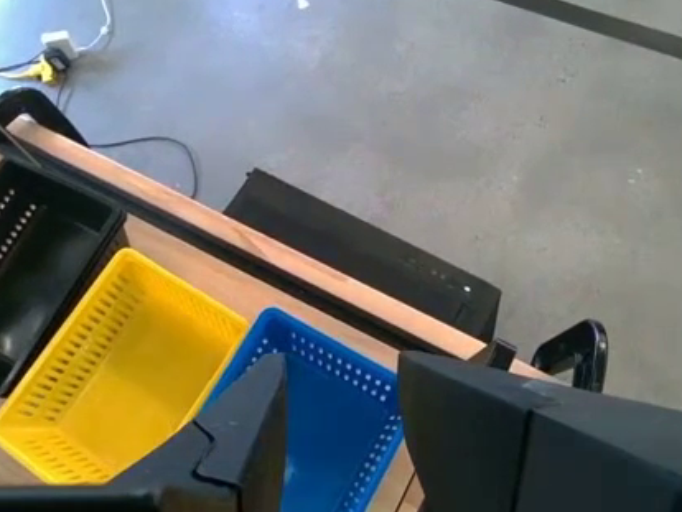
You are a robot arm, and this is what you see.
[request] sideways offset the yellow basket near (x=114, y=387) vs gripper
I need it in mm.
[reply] 153 millimeters to the left
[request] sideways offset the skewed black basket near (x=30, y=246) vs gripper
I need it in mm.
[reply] 236 millimeters to the left
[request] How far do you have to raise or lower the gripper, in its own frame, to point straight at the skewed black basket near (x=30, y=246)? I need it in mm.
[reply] 73 millimeters down
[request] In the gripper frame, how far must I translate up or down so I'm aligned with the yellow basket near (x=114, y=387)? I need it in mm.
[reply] 169 millimeters down
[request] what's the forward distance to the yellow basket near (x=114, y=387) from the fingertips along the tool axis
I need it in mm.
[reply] 269 millimeters
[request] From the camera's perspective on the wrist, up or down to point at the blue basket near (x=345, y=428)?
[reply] Down
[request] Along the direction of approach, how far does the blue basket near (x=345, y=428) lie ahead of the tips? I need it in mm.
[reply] 235 millimeters
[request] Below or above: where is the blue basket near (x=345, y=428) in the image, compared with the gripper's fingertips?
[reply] Below
